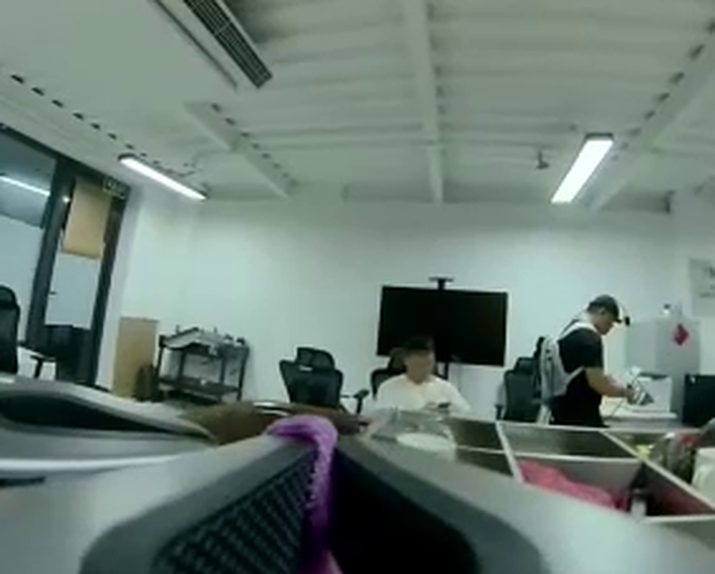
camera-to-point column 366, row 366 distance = 3.72m
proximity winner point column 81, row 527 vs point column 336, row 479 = point column 81, row 527
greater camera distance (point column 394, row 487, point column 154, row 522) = point column 394, row 487
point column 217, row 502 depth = 0.07m
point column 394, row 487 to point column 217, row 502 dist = 0.04m
